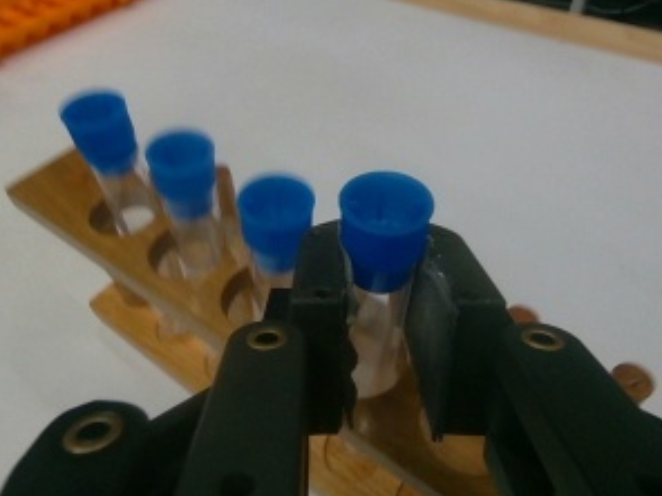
(1) Seen from the camera, does the blue-capped tube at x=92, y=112 have to move closer or farther to get over to the blue cap at x=278, y=199?
[a] closer
[b] farther
Solution: a
(2) Is the width of the blue cap at x=278, y=199 greater than 2.4 centimeters?
[a] Yes
[b] No
Solution: b
(3) Select right or left: where is the blue cap at x=278, y=199 relative to the blue-capped tube in the photo?
[a] left
[b] right
Solution: b
(4) If someone slid the blue cap at x=278, y=199 over to the blue-capped tube, would it travel up or down in the frame?
[a] down
[b] up
Solution: b
